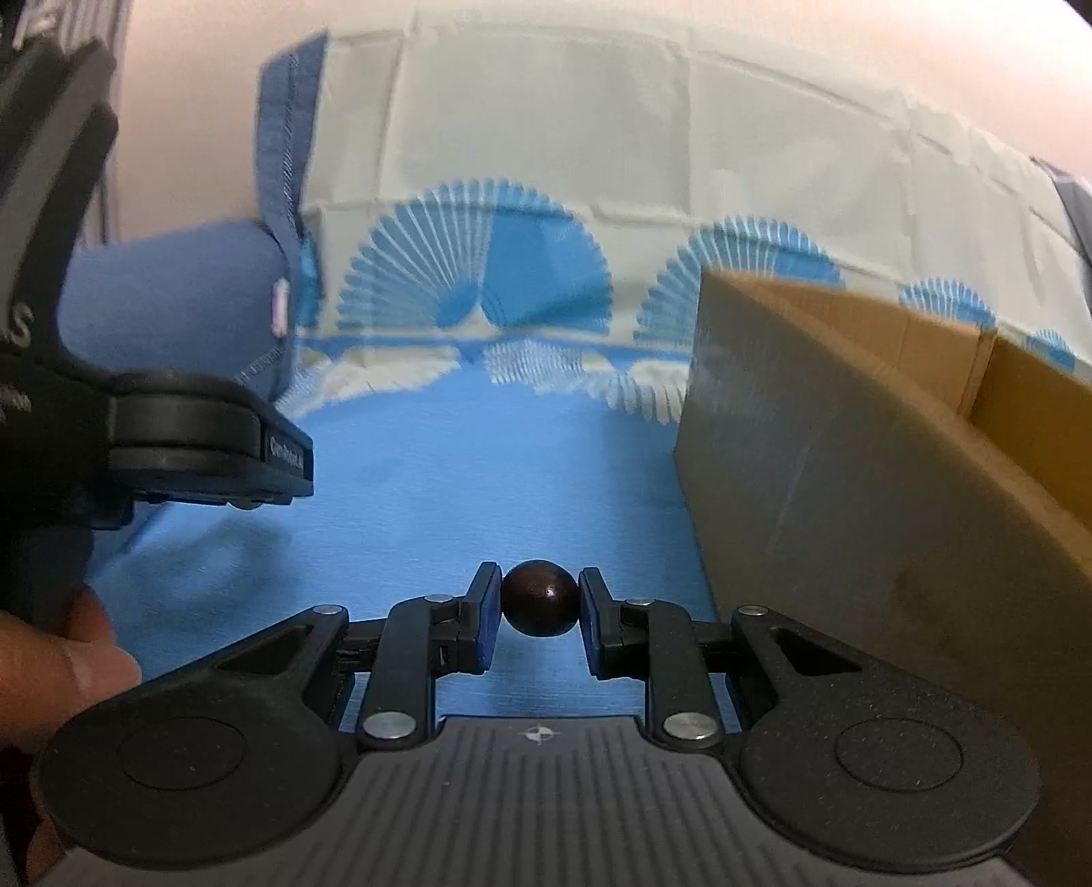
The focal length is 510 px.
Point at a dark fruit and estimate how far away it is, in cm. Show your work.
Pixel: (540, 599)
Endpoints: (540, 560), (540, 637)
Size in pixels = 637 - 560 = 77 px
Actual size: about 2.1 cm
Distance from the camera = focal length * actual size / size in pixels = 510 * 2.1 / 77 = 13.9 cm
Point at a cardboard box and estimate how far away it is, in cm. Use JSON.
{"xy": [854, 437], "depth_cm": 12.8}
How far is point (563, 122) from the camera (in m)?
0.436
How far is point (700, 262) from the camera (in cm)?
47.4
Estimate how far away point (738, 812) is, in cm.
4.1
